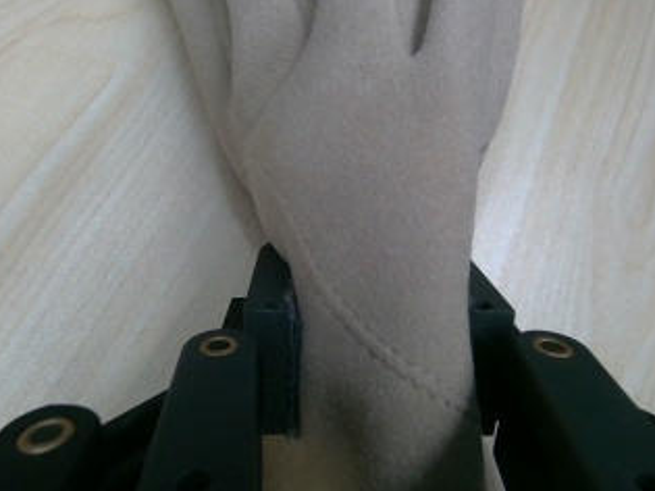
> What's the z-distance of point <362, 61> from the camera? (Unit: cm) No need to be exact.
9
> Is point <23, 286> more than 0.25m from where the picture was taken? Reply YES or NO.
NO
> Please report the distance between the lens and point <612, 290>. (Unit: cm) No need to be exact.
14
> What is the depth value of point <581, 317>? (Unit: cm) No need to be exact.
13
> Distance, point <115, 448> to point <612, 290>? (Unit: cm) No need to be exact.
14
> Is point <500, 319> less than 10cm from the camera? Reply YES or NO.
YES
